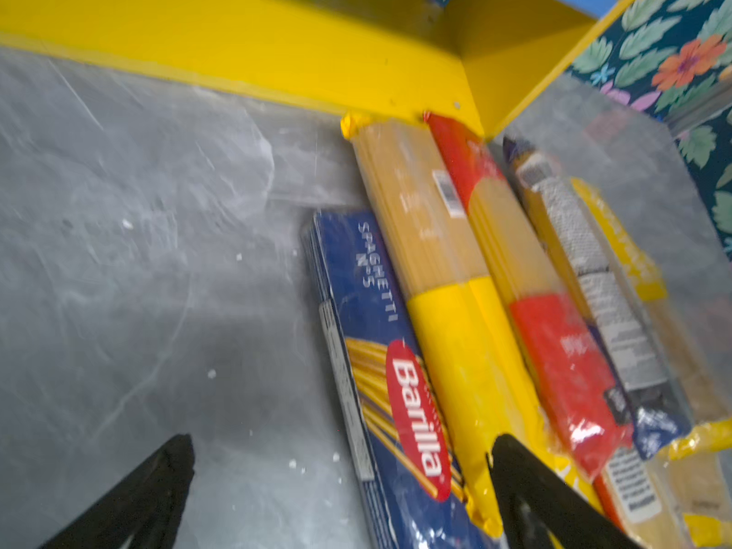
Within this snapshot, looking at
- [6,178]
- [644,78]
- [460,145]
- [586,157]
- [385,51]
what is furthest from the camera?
[644,78]

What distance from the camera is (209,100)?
0.790ft

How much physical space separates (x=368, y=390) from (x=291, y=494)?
7.2cm

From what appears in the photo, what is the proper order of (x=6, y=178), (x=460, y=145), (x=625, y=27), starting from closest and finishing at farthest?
(x=6, y=178) → (x=460, y=145) → (x=625, y=27)

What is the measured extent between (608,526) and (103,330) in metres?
0.22

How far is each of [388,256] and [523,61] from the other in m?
0.25

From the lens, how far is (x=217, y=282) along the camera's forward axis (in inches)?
7.78

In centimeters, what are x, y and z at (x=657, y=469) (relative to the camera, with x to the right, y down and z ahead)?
(22.3, 14.0, 25.1)

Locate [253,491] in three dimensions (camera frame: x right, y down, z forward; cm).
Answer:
(-6.4, 11.5, 16.8)

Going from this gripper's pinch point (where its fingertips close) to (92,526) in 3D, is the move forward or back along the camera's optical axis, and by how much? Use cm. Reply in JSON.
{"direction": "back", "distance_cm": 4.1}

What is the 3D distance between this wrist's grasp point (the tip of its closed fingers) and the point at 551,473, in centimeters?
5.6

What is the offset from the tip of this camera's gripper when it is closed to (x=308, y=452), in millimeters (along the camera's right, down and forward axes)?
(-29, 51, 94)

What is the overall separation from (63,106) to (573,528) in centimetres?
32.0

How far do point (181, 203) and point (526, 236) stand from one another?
0.27 meters

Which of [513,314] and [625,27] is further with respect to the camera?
[625,27]

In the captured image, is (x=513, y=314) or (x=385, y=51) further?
(x=385, y=51)

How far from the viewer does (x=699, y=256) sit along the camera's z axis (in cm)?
49.9

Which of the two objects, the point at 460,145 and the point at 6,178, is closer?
the point at 6,178

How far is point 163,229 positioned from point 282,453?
0.15 meters

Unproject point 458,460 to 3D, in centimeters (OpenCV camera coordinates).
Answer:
(5.4, 10.3, 18.5)

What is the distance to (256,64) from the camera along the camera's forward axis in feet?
0.85

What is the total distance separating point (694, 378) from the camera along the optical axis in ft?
0.95

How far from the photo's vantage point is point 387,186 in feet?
0.73

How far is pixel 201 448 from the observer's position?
0.539 feet

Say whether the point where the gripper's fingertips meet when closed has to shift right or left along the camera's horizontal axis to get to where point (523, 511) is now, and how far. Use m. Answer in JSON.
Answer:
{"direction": "right", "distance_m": 0.051}

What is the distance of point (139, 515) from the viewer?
6.0 centimetres

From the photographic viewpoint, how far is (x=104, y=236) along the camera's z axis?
178 millimetres
